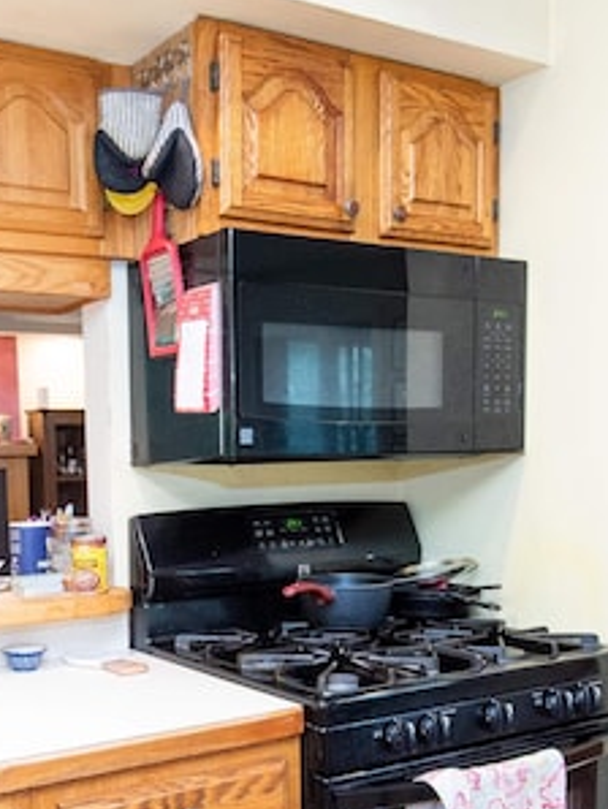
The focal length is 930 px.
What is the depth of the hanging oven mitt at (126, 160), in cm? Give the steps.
Edge pixels: (132, 88), (121, 215)
Real size: about 24.5 cm
Apparent size = sqrt((132 - 121)^2 + (215 - 88)^2) = 127 px
Depth = focal length * real size / apparent size = 930 * 24.5 / 127 = 179.4 cm
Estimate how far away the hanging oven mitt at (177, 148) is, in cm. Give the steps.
Edge pixels: (169, 104), (191, 208)
Real size: about 19.8 cm
Apparent size = sqrt((191 - 169)^2 + (208 - 104)^2) = 106 px
Depth = focal length * real size / apparent size = 930 * 19.8 / 106 = 173.7 cm
